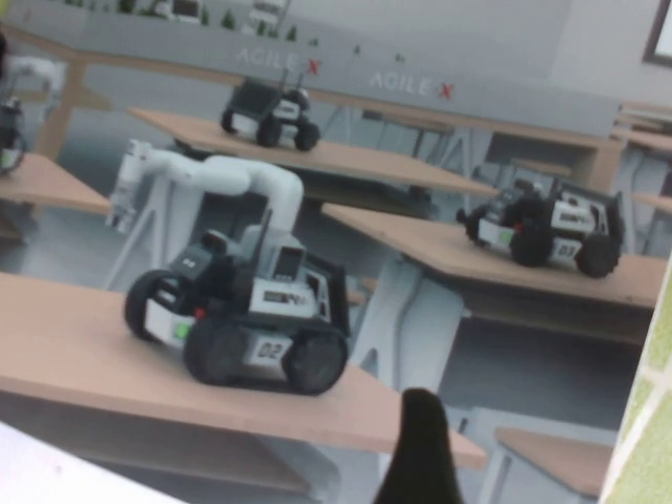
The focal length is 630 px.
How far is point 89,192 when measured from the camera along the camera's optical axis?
7.67 inches

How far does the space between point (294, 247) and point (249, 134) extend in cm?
3.6

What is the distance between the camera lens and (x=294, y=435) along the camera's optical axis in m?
0.165

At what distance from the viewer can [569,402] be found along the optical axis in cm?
15.2

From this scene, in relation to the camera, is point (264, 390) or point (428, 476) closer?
point (428, 476)

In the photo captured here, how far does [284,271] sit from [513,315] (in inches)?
2.42

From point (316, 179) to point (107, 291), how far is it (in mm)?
71

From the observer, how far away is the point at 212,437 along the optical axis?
175 millimetres

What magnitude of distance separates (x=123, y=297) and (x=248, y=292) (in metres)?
0.040

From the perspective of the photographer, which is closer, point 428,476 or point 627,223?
point 428,476

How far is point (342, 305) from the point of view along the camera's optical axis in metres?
0.170

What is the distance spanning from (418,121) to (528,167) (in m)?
0.031

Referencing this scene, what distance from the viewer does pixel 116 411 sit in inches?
7.14

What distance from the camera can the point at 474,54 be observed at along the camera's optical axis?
169mm

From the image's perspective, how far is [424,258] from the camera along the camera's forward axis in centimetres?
16.5

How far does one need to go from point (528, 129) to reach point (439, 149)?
23mm

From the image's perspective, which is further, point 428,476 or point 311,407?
point 311,407

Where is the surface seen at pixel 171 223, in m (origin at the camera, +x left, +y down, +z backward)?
(0.047, -0.012, -0.185)

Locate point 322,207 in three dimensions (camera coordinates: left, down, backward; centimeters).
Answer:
(0.3, -1.6, -17.4)

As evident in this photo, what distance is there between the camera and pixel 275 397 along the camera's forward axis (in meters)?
0.172

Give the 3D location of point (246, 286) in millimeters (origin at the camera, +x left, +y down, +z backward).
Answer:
(24, 6, -176)
